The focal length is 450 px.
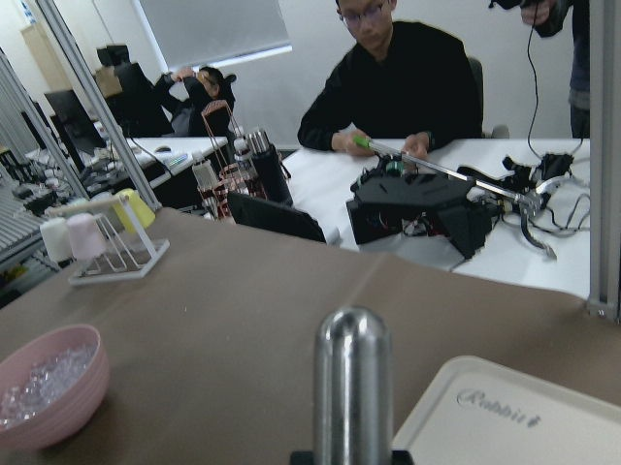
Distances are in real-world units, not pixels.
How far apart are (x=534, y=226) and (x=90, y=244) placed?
3.129 ft

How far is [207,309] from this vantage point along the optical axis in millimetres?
833

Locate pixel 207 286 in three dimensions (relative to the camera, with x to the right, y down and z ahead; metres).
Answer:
(-0.210, 0.111, 0.902)

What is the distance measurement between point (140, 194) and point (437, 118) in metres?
0.933

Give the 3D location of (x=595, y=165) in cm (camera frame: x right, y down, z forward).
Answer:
(29.0, -6.8, 45.8)

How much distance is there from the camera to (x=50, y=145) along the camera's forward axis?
1653mm

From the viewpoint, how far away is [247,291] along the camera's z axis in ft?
2.772

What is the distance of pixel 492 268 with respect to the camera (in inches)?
33.57

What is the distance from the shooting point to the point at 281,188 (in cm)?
132.0

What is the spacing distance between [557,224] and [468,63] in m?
0.785

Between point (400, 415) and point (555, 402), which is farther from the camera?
point (400, 415)

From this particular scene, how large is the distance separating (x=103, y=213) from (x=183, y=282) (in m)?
0.251

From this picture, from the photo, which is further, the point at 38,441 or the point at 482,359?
the point at 38,441

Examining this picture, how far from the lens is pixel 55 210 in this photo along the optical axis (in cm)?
105.6

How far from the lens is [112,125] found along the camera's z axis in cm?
120.0

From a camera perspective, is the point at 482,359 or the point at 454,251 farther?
the point at 454,251

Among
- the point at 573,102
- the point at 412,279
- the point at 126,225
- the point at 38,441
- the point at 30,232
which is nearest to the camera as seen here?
the point at 38,441

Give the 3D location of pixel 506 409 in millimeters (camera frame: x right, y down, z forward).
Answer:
(213, 195, 489)

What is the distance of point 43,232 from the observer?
1014 millimetres

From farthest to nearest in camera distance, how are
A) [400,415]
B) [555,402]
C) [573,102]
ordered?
[573,102]
[400,415]
[555,402]

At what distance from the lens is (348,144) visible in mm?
1503

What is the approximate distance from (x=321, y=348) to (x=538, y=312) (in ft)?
1.825

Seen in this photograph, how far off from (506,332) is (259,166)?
86.0 centimetres
